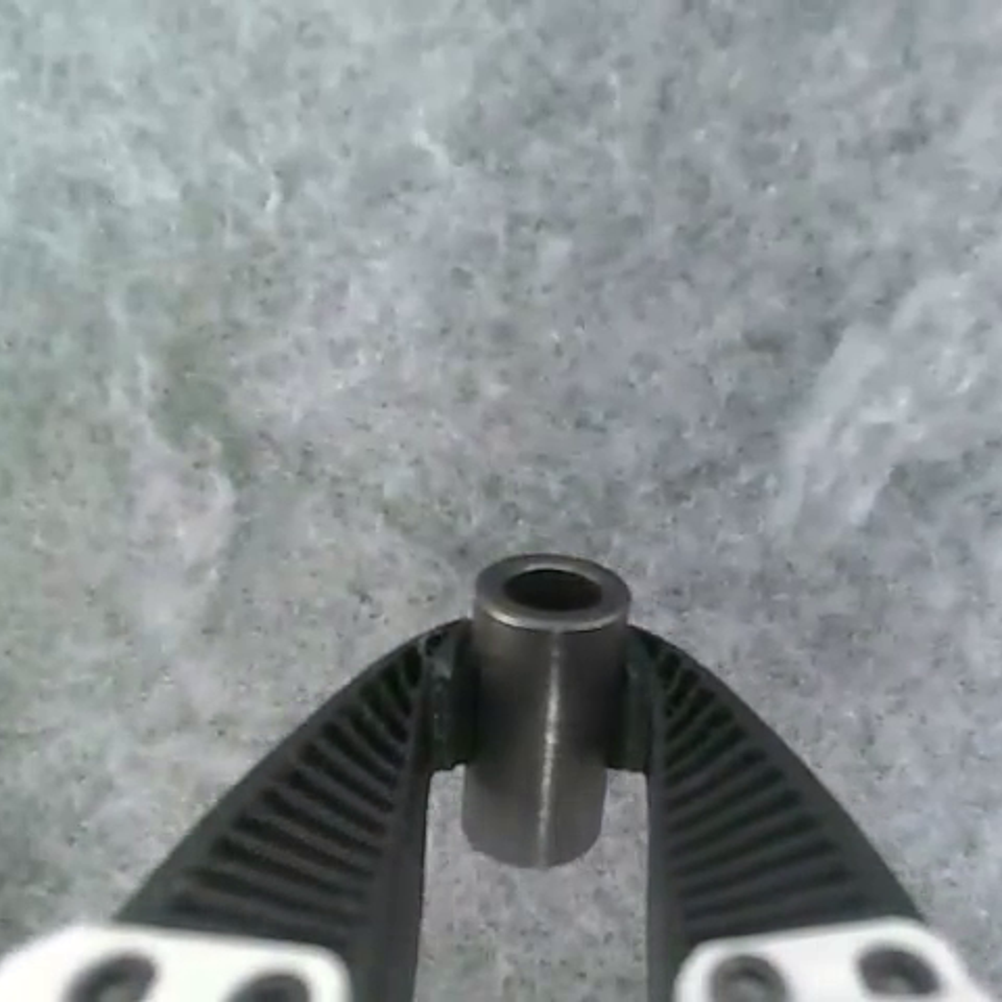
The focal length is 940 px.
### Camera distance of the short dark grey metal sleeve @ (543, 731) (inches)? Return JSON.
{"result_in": 4.4}

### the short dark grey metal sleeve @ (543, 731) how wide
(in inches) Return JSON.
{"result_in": 0.7}

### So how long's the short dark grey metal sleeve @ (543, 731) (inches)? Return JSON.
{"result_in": 1.5}

